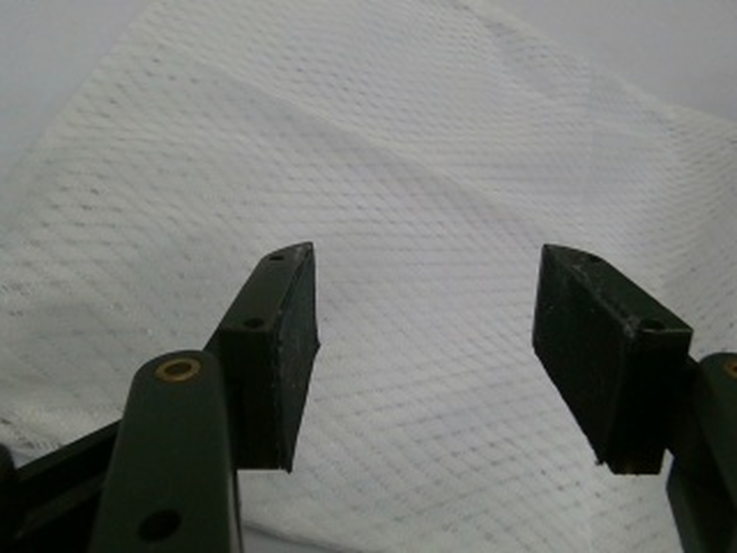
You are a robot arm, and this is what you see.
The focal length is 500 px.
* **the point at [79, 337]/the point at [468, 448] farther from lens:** point at [468, 448]
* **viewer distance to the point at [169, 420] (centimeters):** 6.3
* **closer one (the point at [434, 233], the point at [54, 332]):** point at [54, 332]
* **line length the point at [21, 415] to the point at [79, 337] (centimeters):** 2.3
